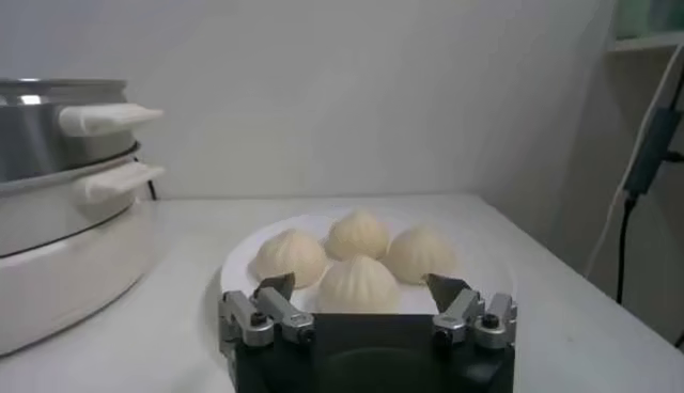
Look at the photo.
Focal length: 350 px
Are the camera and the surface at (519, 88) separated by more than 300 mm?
yes

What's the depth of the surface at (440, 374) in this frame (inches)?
5.0 in

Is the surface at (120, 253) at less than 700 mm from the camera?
yes

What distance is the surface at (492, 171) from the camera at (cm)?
64.4 cm

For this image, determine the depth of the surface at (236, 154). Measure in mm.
623 mm

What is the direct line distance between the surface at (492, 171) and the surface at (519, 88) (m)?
0.150 m

